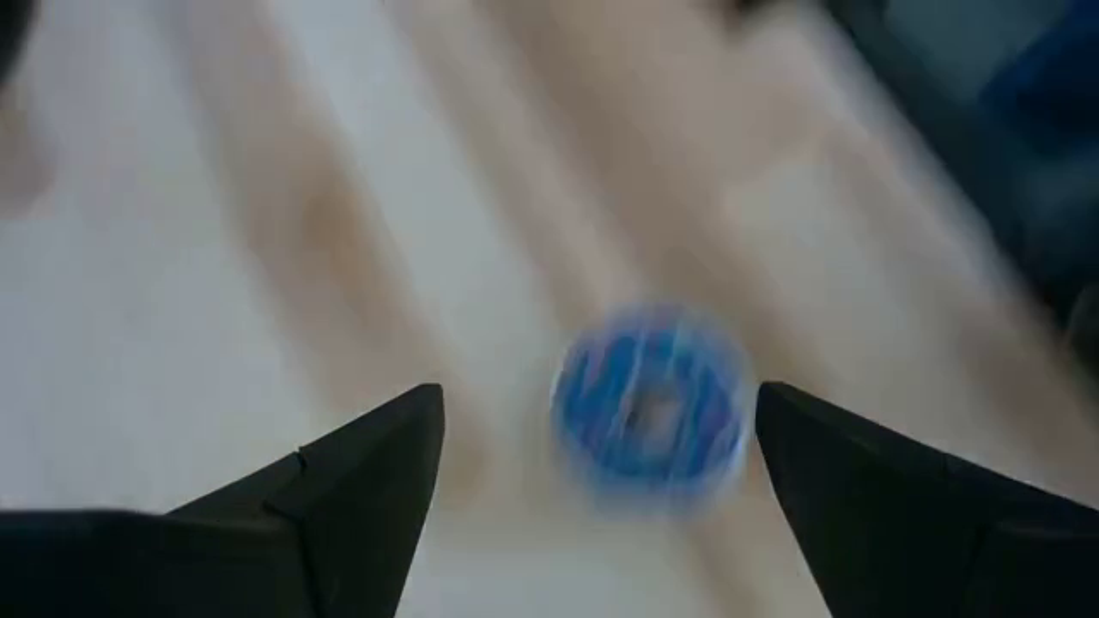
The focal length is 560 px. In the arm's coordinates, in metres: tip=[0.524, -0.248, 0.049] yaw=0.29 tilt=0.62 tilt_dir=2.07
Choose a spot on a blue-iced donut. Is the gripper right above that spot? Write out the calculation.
Blue-iced donut: at (649, 409)
Where the gripper would land: (607, 415)
Offset right in the picture ≈ 0.009 m
Offset up in the picture ≈ 0.001 m
Picture right, in the arm's axes = (cos(yaw), sin(yaw)) = (cos(0.29), sin(0.29)) = (0.958, 0.286)
Picture up, in the arm's axes = (-sin(yaw), cos(yaw)) = (-0.286, 0.958)
Move = offset right · picture right + offset up · picture up = 0.009 · (0.958, 0.286) + 0.001 · (-0.286, 0.958) = (0.008, 0.004) m
New position = tip + move = (0.524, -0.248) + (0.008, 0.004) = (0.532, -0.244) m
Length of the move = √(0.008² + 0.004²) = 0.009 m
Lined up (within 0.02 m)? 0.009 < 0.02, so yes
